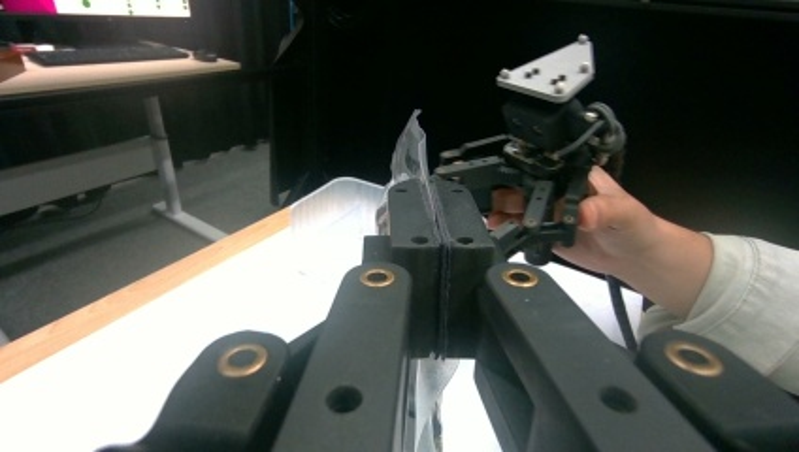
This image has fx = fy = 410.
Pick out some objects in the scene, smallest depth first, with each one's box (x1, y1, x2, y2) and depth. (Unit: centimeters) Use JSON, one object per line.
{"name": "clear plastic container", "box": [290, 177, 384, 281], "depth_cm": 58.5}
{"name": "black keyboard", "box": [26, 45, 188, 66], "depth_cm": 120.7}
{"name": "black computer mouse", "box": [192, 49, 217, 62], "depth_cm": 132.4}

